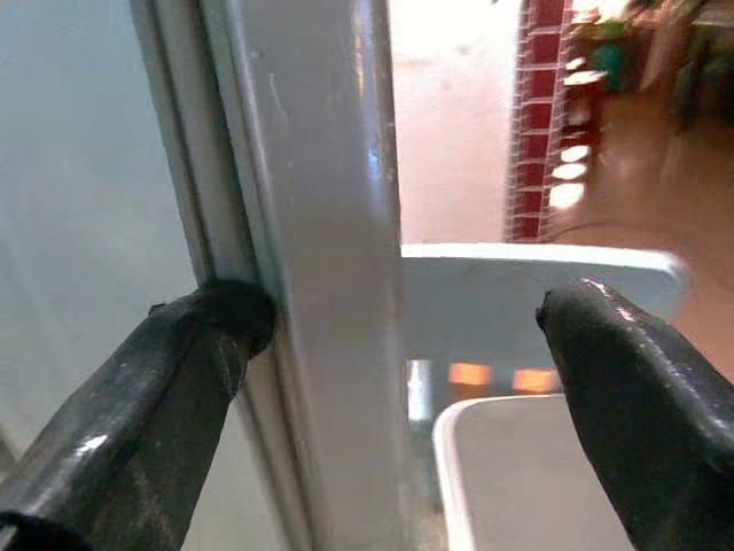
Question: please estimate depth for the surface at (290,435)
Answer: 4.7 in

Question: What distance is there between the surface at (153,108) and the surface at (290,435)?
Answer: 3.3 in

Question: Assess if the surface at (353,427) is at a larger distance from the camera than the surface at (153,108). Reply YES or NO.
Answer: YES

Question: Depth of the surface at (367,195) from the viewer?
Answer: 3.7 in

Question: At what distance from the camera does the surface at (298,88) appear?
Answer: 3.2 in

